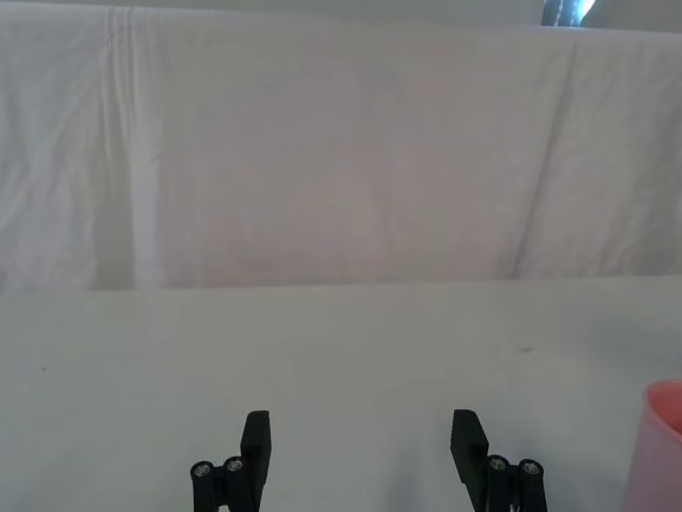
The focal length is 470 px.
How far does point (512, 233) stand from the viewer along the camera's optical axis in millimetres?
648

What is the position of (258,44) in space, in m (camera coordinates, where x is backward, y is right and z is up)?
(-0.500, -0.088, 0.225)

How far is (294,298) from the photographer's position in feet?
1.80

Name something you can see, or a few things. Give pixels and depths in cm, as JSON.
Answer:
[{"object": "cup lid", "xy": [674, 459], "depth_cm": 24.2}]

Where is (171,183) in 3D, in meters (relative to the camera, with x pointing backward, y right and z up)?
(-0.555, -0.201, 0.086)

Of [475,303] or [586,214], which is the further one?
[586,214]

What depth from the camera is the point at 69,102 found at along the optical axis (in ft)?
1.65

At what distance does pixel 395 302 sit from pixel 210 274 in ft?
0.80

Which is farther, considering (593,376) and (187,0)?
(187,0)

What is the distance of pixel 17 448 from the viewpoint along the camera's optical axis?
1.083 ft

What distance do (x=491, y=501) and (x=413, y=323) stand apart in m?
0.37

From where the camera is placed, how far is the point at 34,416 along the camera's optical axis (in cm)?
35.9

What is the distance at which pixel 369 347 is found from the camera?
463 millimetres

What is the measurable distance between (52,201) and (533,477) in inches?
22.89

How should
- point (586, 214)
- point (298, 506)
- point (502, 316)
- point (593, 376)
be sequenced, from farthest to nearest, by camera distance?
point (586, 214), point (502, 316), point (593, 376), point (298, 506)

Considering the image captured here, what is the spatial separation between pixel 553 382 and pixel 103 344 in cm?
42.7

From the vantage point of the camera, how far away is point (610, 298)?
1.911 ft

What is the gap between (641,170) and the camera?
0.64 meters
